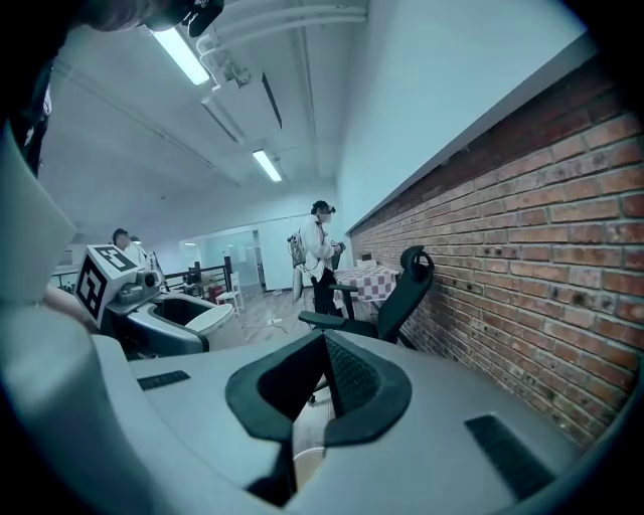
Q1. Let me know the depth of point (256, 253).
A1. 444 cm

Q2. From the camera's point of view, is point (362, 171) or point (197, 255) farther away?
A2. point (197, 255)

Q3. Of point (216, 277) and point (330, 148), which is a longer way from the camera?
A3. point (216, 277)

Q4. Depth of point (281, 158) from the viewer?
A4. 295 cm

